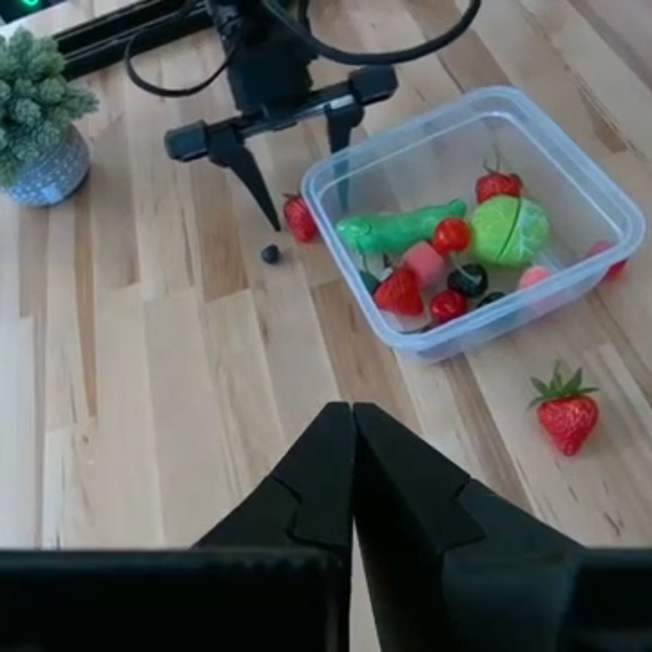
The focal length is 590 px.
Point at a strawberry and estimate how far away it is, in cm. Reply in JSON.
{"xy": [397, 292], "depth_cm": 40.4}
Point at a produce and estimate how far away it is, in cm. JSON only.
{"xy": [372, 234], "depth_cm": 43.1}
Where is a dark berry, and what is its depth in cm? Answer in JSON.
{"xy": [469, 278], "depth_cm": 39.5}
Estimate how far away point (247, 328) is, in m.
0.443
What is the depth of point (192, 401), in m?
0.423
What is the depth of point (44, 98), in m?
0.493
